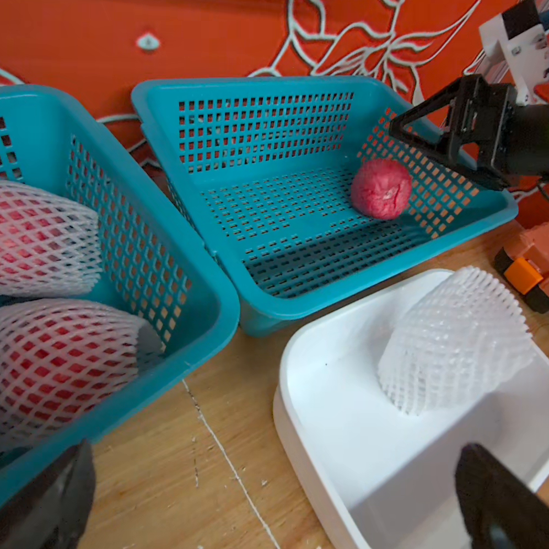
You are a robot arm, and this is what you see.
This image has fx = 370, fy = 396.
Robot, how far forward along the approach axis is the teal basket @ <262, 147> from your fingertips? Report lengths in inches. 16.2 inches
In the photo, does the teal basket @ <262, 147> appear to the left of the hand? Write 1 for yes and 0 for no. 1
